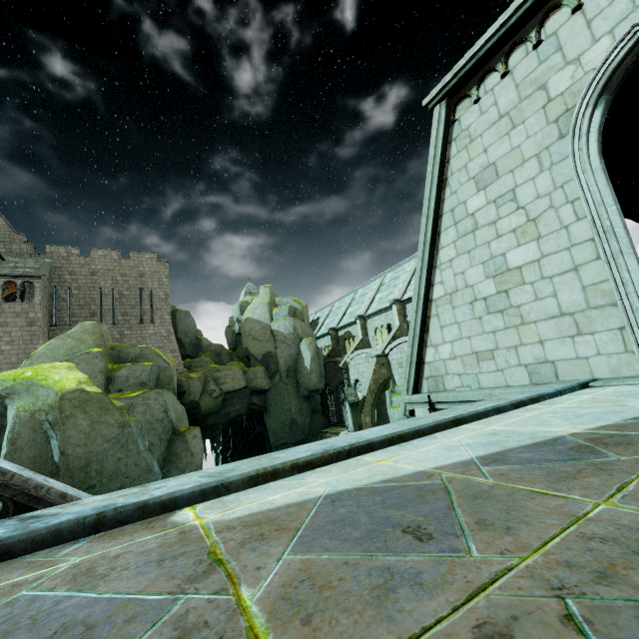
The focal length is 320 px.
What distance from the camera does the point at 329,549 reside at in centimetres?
109

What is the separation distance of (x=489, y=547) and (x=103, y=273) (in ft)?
118

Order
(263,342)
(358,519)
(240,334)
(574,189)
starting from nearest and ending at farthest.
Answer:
1. (358,519)
2. (574,189)
3. (263,342)
4. (240,334)

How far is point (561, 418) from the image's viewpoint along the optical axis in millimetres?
2646

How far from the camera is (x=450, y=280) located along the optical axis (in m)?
6.68

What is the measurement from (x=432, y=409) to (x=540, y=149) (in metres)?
5.09

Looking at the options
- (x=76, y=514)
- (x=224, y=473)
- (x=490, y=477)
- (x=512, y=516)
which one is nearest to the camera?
(x=512, y=516)

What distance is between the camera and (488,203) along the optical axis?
234 inches

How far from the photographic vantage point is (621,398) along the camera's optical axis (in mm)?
3158

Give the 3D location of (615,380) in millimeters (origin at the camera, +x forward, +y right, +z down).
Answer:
(4246, 3934, 816)

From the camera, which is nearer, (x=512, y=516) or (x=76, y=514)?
(x=512, y=516)

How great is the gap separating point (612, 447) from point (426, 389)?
571 centimetres

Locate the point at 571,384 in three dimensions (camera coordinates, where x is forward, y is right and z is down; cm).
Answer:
(428, 338, 88)

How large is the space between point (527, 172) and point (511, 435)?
495 centimetres

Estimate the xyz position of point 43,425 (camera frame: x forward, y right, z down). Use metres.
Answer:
(10.12, -8.74, 3.37)

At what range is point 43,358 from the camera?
17766 millimetres

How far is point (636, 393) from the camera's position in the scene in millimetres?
3318

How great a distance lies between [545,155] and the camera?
201 inches

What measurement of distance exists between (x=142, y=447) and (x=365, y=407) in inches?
700

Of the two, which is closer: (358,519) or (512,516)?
(512,516)

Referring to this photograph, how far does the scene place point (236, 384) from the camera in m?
30.8

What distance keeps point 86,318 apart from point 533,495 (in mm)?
34581

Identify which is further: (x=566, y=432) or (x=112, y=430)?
(x=112, y=430)
